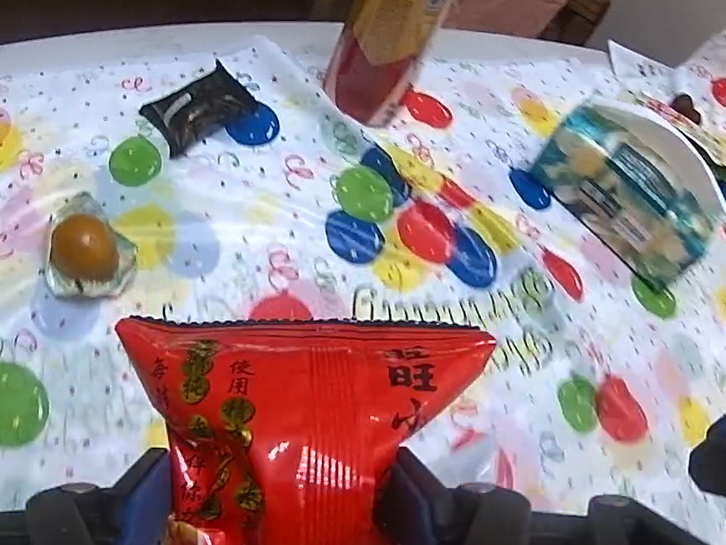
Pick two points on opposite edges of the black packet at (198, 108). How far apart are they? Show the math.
Physical size ~ 6.7 cm
Edges: (160, 132), (239, 83)
Apparent size = sqrt((239 - 160)**2 + (132 - 83)**2) = 93 px
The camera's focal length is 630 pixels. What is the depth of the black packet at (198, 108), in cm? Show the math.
Depth = focal length * physical size / apparent size = 630 * 6.7 / 93 = 45.4 cm
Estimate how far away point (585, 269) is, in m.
0.454
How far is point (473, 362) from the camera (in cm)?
15.6
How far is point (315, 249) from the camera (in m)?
0.412
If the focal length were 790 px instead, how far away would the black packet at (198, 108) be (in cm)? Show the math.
Depth = focal length * physical size / apparent size = 790 * 6.7 / 93 = 56.9 cm
